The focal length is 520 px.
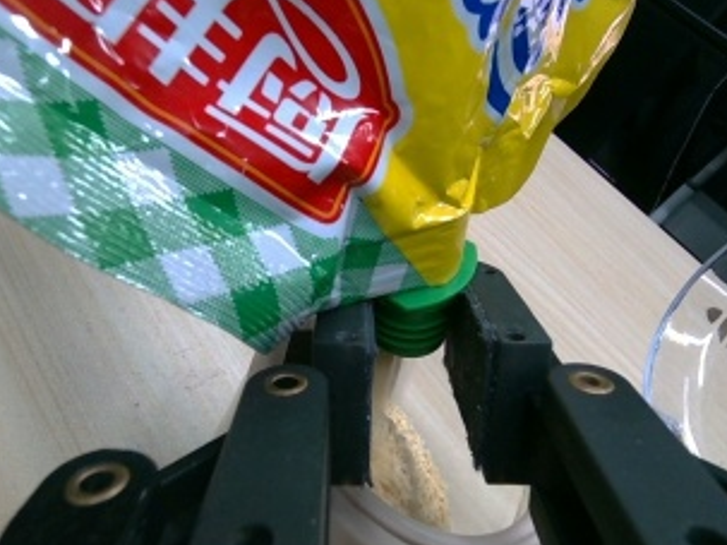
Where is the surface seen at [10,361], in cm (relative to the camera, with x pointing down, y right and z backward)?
(3.0, -11.8, -17.3)

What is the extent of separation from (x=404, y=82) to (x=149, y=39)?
3.6cm

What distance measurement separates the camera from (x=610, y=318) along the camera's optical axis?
1.168ft

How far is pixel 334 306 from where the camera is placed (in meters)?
0.09

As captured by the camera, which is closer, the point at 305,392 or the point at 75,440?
the point at 305,392

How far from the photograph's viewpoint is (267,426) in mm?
63

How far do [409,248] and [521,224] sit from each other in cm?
33.0

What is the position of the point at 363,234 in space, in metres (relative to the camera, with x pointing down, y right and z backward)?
(-0.006, 0.000, -0.078)

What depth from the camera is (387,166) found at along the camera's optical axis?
0.08 meters

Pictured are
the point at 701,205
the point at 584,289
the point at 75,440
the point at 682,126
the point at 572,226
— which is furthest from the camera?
the point at 682,126

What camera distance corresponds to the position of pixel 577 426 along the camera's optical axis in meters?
0.06

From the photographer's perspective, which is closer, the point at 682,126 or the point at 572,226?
the point at 572,226

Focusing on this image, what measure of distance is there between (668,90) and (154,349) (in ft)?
6.28

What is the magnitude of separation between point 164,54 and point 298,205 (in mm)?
29

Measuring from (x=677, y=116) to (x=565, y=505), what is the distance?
194.1cm

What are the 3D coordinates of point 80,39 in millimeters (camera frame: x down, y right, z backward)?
(-29, -36, -65)

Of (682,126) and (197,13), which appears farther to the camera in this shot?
(682,126)

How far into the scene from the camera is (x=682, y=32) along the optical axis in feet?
3.70

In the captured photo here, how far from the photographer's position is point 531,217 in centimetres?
40.5

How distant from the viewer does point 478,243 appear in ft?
1.13

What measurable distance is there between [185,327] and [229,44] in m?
0.16

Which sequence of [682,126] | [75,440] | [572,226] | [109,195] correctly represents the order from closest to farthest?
[109,195] → [75,440] → [572,226] → [682,126]

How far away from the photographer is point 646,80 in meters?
1.70
